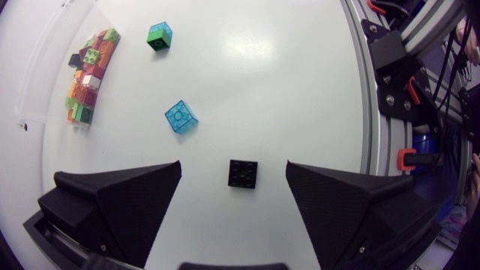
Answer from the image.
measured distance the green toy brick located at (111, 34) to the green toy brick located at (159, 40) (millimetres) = 158
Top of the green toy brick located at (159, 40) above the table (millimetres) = 32
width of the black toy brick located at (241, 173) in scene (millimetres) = 31
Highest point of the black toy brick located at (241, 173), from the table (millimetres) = 21
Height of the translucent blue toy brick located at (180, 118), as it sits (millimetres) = 20
